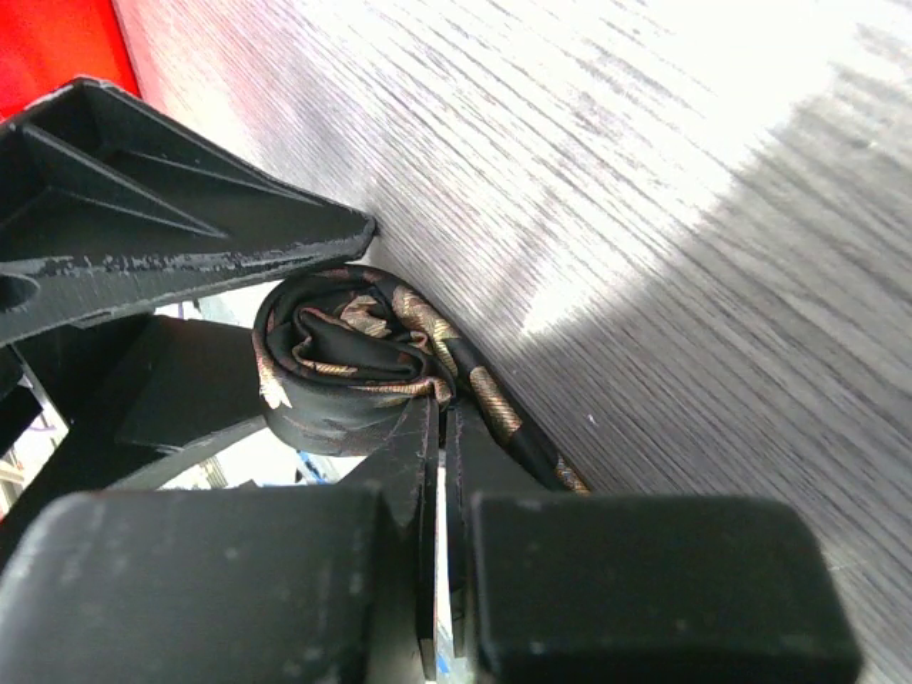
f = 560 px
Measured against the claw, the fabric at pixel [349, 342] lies left.
